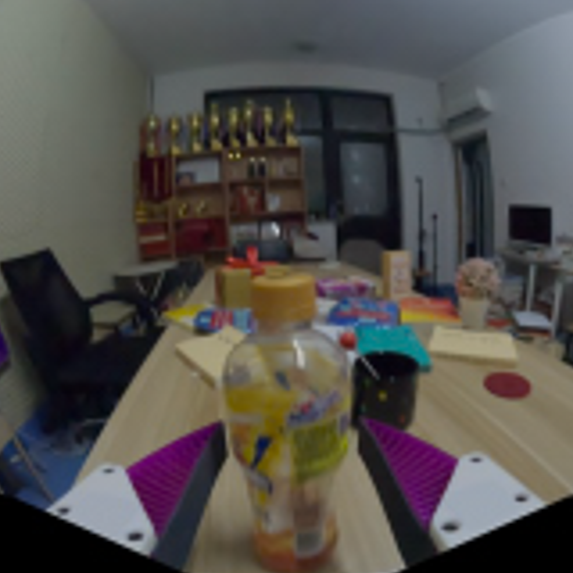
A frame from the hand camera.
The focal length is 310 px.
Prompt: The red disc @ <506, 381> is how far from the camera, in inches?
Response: 15.9 inches

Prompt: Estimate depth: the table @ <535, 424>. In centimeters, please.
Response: 28.3 centimeters

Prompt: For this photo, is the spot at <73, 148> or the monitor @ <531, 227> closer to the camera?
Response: the spot at <73, 148>

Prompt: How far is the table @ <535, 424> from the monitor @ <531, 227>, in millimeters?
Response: 2714 millimeters

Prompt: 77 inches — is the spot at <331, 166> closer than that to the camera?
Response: no

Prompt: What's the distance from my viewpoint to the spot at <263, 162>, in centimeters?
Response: 316.8 centimeters

